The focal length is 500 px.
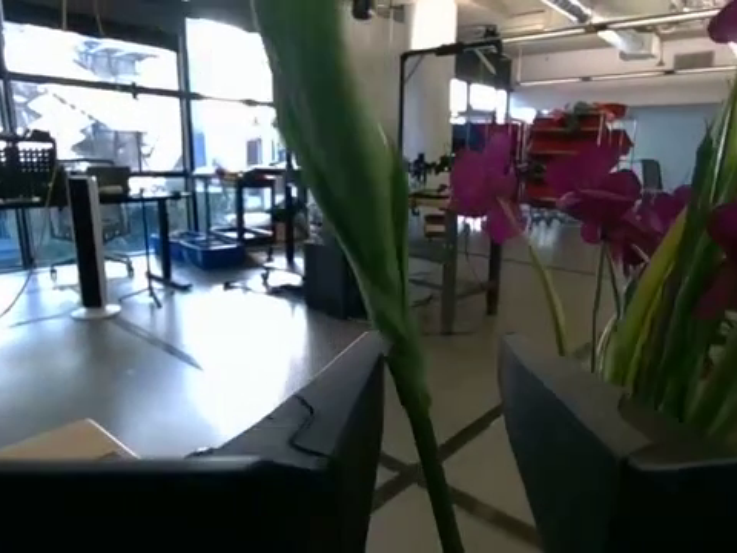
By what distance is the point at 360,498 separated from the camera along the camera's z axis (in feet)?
0.249

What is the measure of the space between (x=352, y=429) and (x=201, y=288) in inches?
163.96

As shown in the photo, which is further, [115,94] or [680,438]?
[115,94]

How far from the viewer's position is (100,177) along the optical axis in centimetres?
352.5

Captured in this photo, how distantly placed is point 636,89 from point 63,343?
5211 millimetres

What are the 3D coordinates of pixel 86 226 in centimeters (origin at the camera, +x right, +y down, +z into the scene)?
(-178.4, -31.8, 328.8)

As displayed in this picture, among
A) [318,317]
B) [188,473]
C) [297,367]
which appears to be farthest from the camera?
[318,317]

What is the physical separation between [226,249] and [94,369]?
201.7 centimetres

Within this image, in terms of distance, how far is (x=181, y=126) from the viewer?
4743 mm

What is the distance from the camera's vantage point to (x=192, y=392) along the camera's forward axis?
2.350 meters

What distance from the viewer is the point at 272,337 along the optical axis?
299.8cm

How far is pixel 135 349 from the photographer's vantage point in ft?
9.333

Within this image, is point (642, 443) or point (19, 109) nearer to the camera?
point (642, 443)

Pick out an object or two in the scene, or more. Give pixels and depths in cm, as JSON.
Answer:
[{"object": "thin green stem", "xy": [406, 369], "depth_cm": 10.5}]

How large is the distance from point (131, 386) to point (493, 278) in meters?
2.239

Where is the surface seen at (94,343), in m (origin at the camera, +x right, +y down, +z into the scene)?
(-1.555, 0.380, 2.952)

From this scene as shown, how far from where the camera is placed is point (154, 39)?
4549mm

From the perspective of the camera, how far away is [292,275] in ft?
13.253
